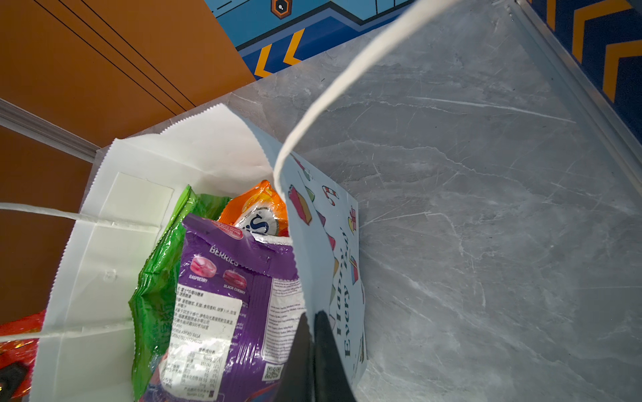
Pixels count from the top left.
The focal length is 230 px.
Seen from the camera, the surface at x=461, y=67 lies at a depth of 40.4cm.
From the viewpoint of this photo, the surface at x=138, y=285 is 19.8cm away.
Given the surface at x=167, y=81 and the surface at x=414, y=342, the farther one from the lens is the surface at x=167, y=81.
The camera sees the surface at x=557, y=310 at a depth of 26.0cm.
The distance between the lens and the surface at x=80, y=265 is 17.2cm.
